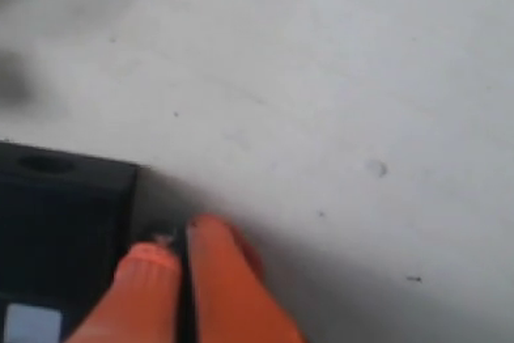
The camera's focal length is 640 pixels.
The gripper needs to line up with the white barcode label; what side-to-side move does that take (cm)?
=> 2.5 cm left
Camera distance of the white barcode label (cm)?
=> 10.3 cm
